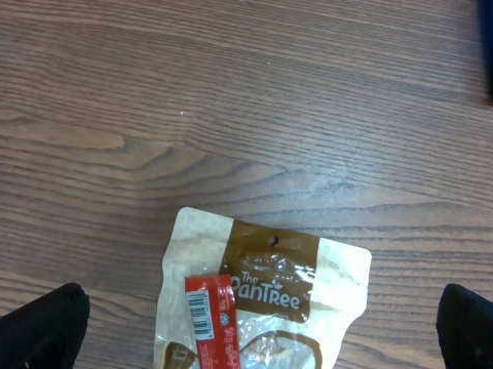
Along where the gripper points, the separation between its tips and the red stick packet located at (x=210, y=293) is 0.10 m.
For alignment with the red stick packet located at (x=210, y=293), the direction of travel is left.
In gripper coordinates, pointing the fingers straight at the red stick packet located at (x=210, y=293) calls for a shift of 0.03 m left and 0.10 m down.
